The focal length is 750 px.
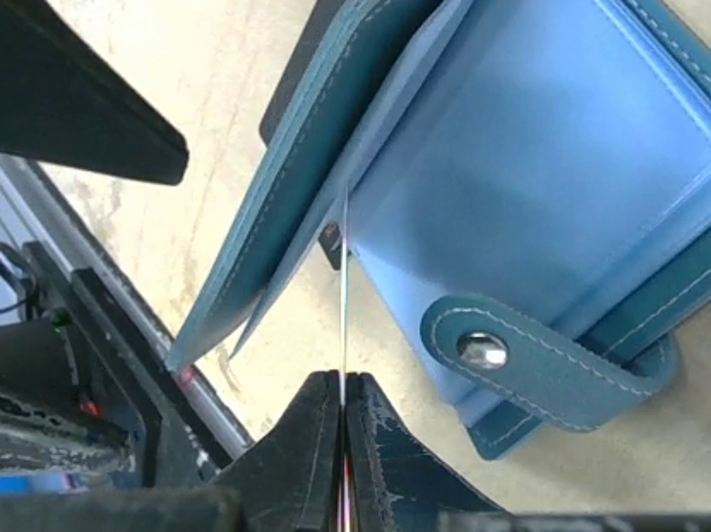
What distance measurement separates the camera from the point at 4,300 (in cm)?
53.7

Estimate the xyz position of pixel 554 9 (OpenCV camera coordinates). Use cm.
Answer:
(3.8, -4.9, 14.0)

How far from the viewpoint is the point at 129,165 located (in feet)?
0.579

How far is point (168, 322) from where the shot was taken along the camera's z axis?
0.347m

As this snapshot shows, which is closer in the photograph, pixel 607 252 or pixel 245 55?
pixel 607 252

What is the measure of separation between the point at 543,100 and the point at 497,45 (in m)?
0.015

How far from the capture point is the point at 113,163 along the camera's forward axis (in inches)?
6.92

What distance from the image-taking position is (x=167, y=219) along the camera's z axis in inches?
13.04

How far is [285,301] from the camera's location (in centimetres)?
26.1

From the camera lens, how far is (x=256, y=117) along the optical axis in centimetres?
25.7

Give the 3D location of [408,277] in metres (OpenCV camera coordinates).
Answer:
(0.013, 0.003, 0.180)

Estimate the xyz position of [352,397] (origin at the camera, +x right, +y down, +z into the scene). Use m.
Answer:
(-0.001, 0.022, 0.123)

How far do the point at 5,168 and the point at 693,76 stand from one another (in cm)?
50.6

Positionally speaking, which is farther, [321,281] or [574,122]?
[321,281]

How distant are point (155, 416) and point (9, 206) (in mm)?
245

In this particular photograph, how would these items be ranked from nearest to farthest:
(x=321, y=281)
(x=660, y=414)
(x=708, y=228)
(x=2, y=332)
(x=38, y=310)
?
1. (x=708, y=228)
2. (x=660, y=414)
3. (x=321, y=281)
4. (x=2, y=332)
5. (x=38, y=310)

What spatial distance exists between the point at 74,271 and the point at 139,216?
0.096m

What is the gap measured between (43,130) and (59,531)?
15.4 centimetres

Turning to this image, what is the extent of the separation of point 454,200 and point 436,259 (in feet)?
0.050

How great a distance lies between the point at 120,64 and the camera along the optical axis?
343 mm

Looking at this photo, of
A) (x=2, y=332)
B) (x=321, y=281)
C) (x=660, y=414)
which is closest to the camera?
(x=660, y=414)

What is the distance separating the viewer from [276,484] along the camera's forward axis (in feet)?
0.278

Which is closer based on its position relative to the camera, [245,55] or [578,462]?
[578,462]
